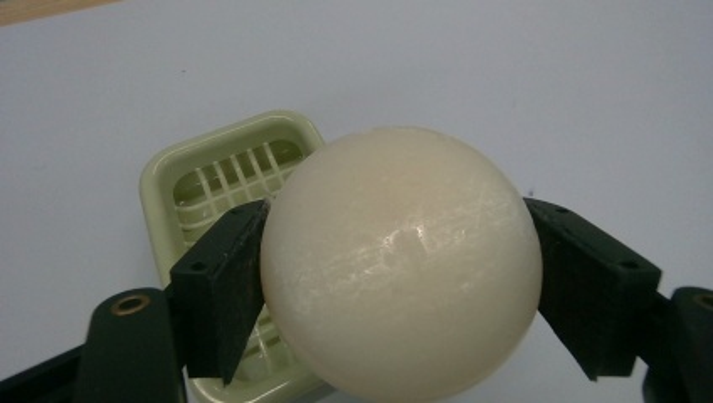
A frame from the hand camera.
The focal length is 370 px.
Input: Give me the depth of the cream ball located at <401, 259>. (in inches) Just the number.
Output: 2.8
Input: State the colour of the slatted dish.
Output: The slatted dish is pale green.
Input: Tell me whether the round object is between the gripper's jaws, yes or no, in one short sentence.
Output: Yes, the round object is between the gripper's jaws.
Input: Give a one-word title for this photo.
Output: Grasp
Input: The pale green slatted dish located at <219, 173> and the tabletop located at <523, 93>: which of them is farther from the lens?
Output: tabletop
